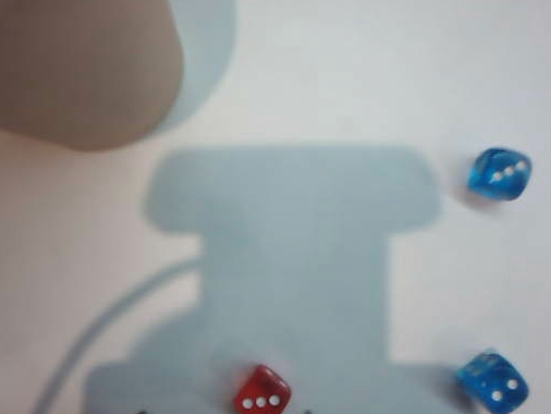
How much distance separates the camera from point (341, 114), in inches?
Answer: 6.0 in
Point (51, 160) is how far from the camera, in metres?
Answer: 0.151 m
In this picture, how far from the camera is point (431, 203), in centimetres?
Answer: 14.7 cm
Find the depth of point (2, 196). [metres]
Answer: 0.150 m
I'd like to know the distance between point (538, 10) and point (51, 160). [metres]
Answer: 0.156 m
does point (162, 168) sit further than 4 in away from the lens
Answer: Yep
